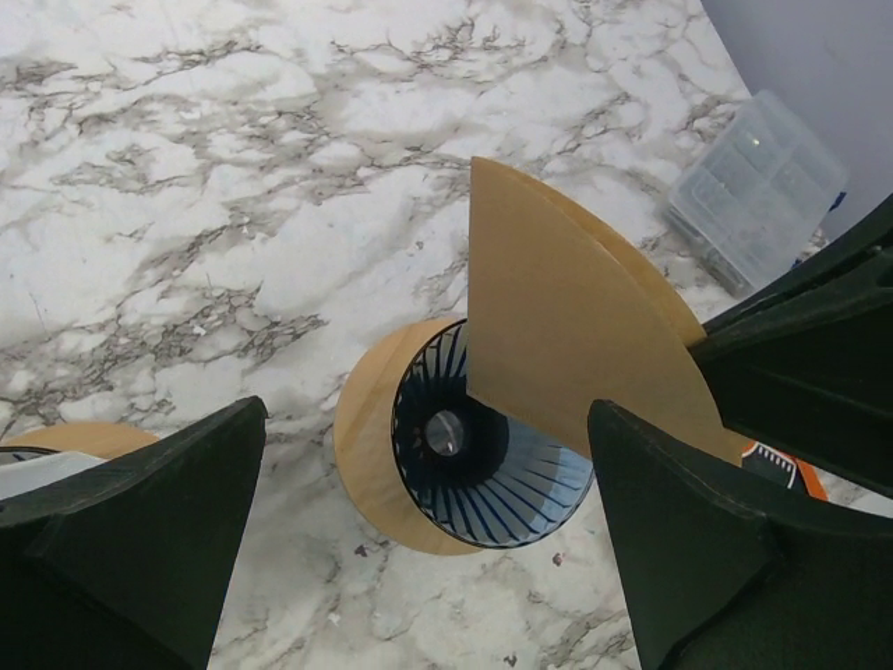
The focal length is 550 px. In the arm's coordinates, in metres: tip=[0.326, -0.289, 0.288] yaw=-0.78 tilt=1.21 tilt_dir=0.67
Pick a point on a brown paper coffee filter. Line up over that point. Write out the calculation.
Brown paper coffee filter: at (565, 334)
Spot straight below the gripper: (359, 458)
Offset right in the image ≈ 0.049 m
Offset up in the image ≈ 0.029 m
Image right, in the arm's axes = (cos(yaw), sin(yaw)) = (cos(-0.78), sin(-0.78)) = (0.711, -0.703)
Image up, in the arm's axes = (-sin(yaw), cos(yaw)) = (0.703, 0.711)
Move = offset right × image right + offset up × image up = 0.049 × (0.711, -0.703) + 0.029 × (0.703, 0.711) = (0.055, -0.014) m
Goal = tip + move = (0.326, -0.289) + (0.055, -0.014) = (0.381, -0.303) m
Distance to move = √(0.055² + (-0.014)²) = 0.057 m
Lined up already (within 0.02 m)? 0.057 ≥ 0.02, so no
